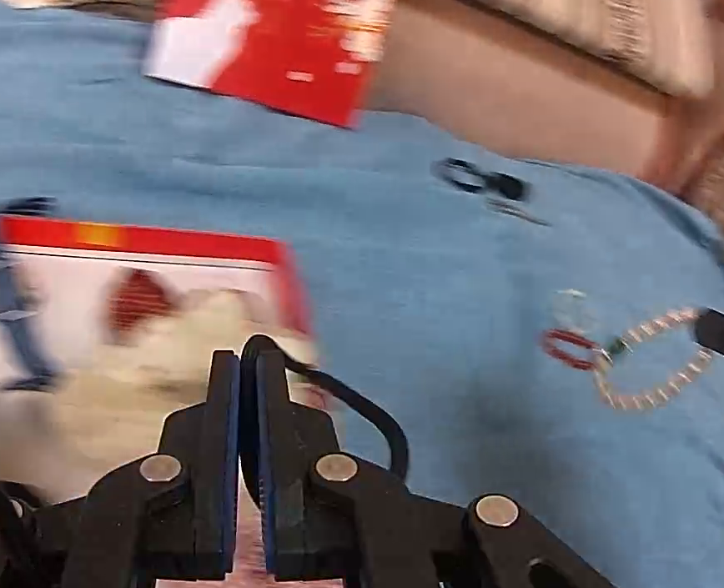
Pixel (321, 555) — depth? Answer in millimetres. ~67 mm
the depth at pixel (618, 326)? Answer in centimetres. ~48.8 cm
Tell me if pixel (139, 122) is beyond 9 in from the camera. yes
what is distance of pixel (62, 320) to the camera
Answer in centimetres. ~26.4 cm
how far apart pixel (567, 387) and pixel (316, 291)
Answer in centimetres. ~22.7 cm
